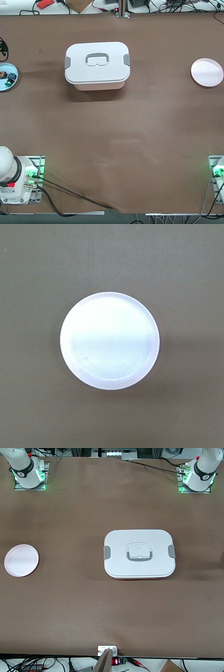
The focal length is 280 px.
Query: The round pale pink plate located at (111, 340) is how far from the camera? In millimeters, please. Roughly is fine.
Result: Its depth is about 527 mm.
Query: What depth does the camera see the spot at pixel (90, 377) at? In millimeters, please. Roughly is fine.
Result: Maybe 538 mm.
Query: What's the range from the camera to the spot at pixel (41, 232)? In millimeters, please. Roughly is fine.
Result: That's 513 mm.
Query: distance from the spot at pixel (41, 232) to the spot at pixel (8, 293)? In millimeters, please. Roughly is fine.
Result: Somewhere around 124 mm.
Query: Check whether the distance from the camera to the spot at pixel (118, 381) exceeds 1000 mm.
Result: No.
